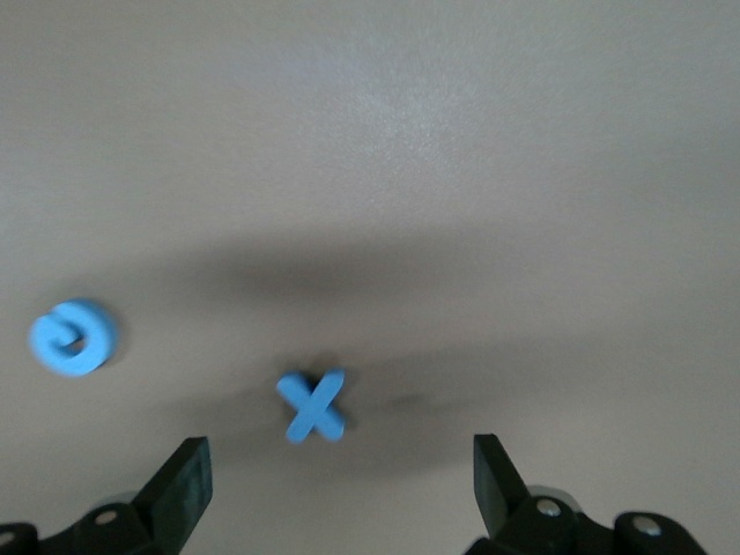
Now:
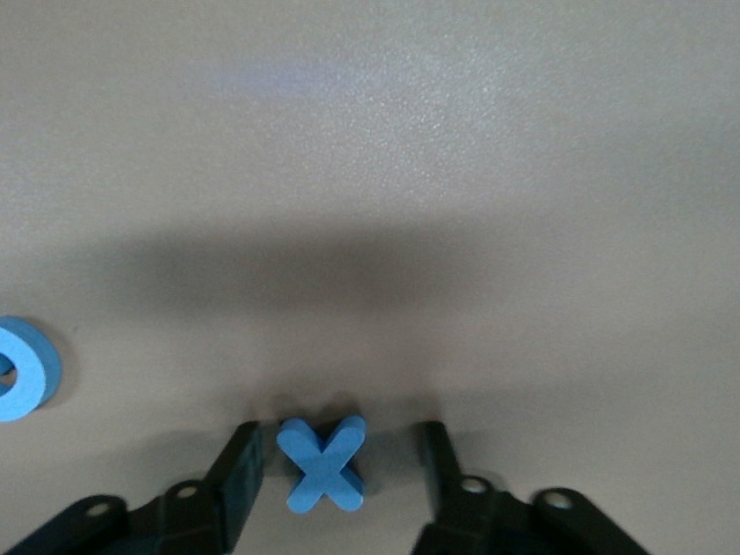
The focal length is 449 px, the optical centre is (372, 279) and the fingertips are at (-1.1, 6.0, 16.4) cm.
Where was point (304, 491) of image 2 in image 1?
[298, 426]
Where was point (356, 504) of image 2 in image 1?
[338, 435]
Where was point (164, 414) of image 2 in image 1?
[196, 372]
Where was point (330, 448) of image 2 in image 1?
[316, 392]
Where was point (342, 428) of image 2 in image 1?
[326, 377]
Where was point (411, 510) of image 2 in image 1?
[381, 438]
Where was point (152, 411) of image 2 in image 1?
[187, 369]
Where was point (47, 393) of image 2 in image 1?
[107, 356]
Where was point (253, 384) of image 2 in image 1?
[266, 348]
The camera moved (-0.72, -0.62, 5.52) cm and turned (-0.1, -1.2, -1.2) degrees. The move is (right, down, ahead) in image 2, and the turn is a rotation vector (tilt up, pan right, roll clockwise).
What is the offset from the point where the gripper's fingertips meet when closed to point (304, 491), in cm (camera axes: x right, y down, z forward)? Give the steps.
Match in image 1: (298, 426)
Lens distortion: small
Corrected for the turn = (298, 426) rotated by (0.1, 1.2, 1.2) degrees = (305, 423)
Disparity in y = 423 - 491 = -68 px
Pixels from centre = 423 - 279 = 144 px
Depth = (focal length * move down - pixels from centre * move ahead) / disparity = (449 * (-0.62) - 144 * 5.52) / (-68) = (-278.38 - 794.88) / (-68) = -1073.26 / (-68) = 15.8 cm
Right of the camera = (x - centre x) * depth / focal length = (304 - 372) * 15.8 / 449 = -2.4 cm
Down from the camera = (y - centre y) * depth / focal length = (491 - 279) * 15.8 / 449 = 7.5 cm
Offset = (right, down, depth) - fingertips = (-2.4, 7.5, 15.8) - (-1.1, 6.0, 16.4) = (-1.3, 1.5, -0.6) cm
Between the fingers? maybe
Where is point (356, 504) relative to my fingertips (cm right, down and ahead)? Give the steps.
Match in image 1: (338, 435)
Lens distortion: small
Corrected for the turn = (338, 435) rotated by (0.1, 1.2, 1.2) degrees = (344, 433)
Disparity in y = 433 - 504 = -71 px
Pixels from centre = 433 - 279 = 154 px
Depth = (focal length * move down - pixels from centre * move ahead) / disparity = (449 * (-0.62) - 154 * 5.52) / (-71) = (-278.38 - 850.08) / (-71) = -1128.46 / (-71) = 15.9 cm
Right of the camera = (x - centre x) * depth / focal length = (356 - 372) * 15.9 / 449 = -0.6 cm
Down from the camera = (y - centre y) * depth / focal length = (504 - 279) * 15.9 / 449 = 8.0 cm
Offset = (right, down, depth) - fingertips = (-0.6, 8.0, 15.9) - (-1.1, 6.0, 16.4) = (0.5, 2.0, -0.5) cm
Between the fingers? no
